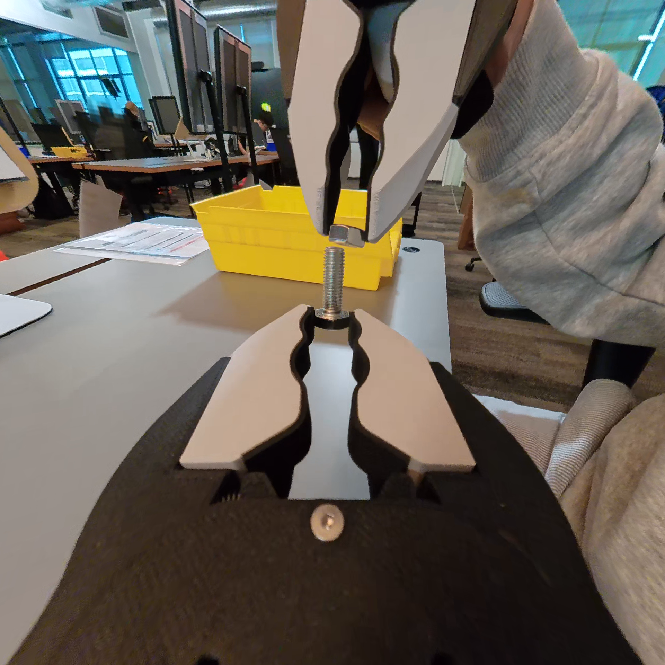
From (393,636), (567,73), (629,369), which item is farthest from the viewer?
(629,369)

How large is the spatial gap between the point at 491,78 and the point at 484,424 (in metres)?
0.163

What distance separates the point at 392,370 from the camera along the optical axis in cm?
9.0

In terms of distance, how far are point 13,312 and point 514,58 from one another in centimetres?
55.0

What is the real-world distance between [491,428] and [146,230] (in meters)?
0.809

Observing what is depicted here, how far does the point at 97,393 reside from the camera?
0.803 ft

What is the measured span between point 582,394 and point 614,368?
0.216 ft

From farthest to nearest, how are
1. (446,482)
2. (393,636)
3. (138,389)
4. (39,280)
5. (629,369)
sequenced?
(39,280)
(629,369)
(138,389)
(446,482)
(393,636)

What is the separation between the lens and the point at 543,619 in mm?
40

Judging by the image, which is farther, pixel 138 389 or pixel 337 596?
pixel 138 389

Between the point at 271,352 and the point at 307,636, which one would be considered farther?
the point at 271,352

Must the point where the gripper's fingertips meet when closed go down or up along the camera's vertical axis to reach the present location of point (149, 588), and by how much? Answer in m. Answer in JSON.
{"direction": "down", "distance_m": 0.048}

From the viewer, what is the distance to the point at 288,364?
0.303ft

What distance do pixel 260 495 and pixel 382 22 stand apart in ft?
0.613

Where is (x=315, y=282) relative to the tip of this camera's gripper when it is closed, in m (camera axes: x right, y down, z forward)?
(-0.024, -0.067, 0.285)

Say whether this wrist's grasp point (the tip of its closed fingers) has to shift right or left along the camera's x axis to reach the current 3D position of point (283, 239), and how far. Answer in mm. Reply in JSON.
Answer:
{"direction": "left", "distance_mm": 66}

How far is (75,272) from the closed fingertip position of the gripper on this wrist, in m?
0.534

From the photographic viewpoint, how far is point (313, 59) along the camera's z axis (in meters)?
0.117

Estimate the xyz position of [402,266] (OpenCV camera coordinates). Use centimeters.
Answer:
(12.3, -11.5, 48.8)

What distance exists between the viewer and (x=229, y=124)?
1.189 meters

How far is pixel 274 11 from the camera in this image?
196.55 inches

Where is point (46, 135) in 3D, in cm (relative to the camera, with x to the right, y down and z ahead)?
(-371.8, -256.8, 363.2)

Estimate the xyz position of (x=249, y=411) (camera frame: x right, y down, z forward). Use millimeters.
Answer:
(-23, 22, 76)

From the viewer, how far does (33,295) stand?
0.394 m

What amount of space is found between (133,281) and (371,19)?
451mm

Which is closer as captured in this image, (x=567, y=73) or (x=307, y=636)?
(x=307, y=636)

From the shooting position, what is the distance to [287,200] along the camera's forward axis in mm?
553
